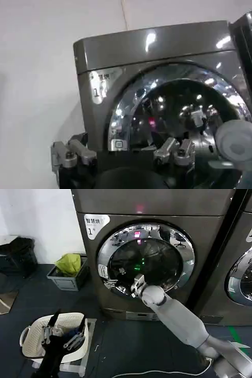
Which object, the point at (171, 16) or the door @ (175, 102), has more distance to the camera?
the point at (171, 16)
What distance is the point at (156, 9) from the camera at?
roughly 1.71 m
Pick the farther one: the point at (242, 25) or the point at (191, 20).
the point at (191, 20)
Please tell me the depth of the point at (158, 11) as seen from the camera.
roughly 1.70 m
Tell me how far into the scene the point at (71, 109) sits, measured from the camera.
roughly 1.37 m
The point at (200, 13) is how far from the camera?
roughly 1.78 m
